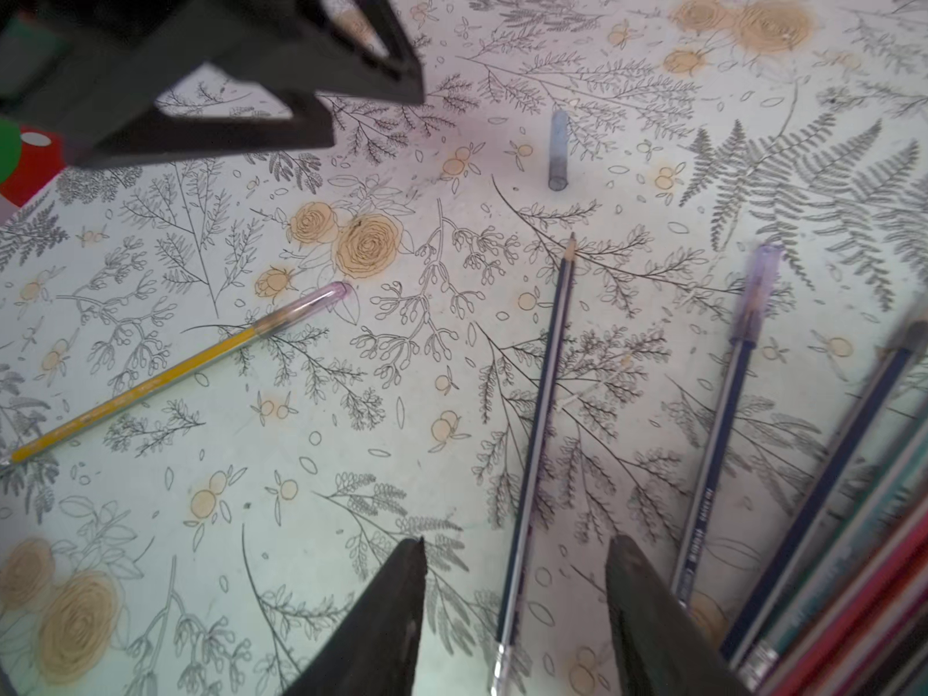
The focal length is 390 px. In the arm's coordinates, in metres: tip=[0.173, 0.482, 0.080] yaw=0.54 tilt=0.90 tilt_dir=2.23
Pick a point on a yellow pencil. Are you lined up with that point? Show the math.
Yellow pencil: at (336, 291)
Where the gripper would land if lowered vertically: (539, 552)
Gap right in the picture ~ -0.102 m
Gap up in the picture ~ 0.112 m
Picture right, in the arm's axes = (cos(yaw), sin(yaw)) = (cos(0.54), sin(0.54)) = (0.858, 0.514)
Picture up, in the arm's axes = (-sin(yaw), cos(yaw)) = (-0.514, 0.858)
Move = gap right * picture right + gap up * picture up = -0.102 * (0.858, 0.514) + 0.112 * (-0.514, 0.858) = (-0.145, 0.044) m
Goal = tip + move = (0.173, 0.482) + (-0.145, 0.044) = (0.028, 0.526) m
Length of the move = sqrt((-0.145)**2 + 0.044**2) = 0.152 m
Lined up (within 0.02 m)? 0.152 >= 0.02, so no
